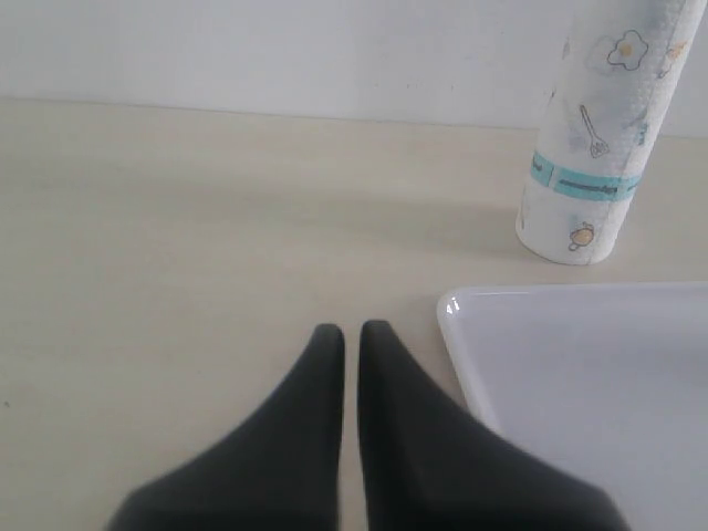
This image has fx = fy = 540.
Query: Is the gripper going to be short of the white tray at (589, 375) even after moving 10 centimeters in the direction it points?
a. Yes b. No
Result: a. Yes
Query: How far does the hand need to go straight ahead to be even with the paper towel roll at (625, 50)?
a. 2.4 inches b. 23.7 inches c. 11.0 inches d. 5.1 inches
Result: c. 11.0 inches
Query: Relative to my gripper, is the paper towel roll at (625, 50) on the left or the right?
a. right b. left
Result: a. right
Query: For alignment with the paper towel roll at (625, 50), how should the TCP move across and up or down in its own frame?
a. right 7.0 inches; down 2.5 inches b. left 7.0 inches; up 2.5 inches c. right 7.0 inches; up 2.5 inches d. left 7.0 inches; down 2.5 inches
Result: c. right 7.0 inches; up 2.5 inches
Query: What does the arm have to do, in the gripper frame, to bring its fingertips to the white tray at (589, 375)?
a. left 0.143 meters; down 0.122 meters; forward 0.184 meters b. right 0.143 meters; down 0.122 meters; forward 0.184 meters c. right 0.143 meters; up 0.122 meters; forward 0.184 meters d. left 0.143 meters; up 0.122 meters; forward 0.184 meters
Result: b. right 0.143 meters; down 0.122 meters; forward 0.184 meters
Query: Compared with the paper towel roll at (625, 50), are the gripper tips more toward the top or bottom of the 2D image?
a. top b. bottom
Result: b. bottom
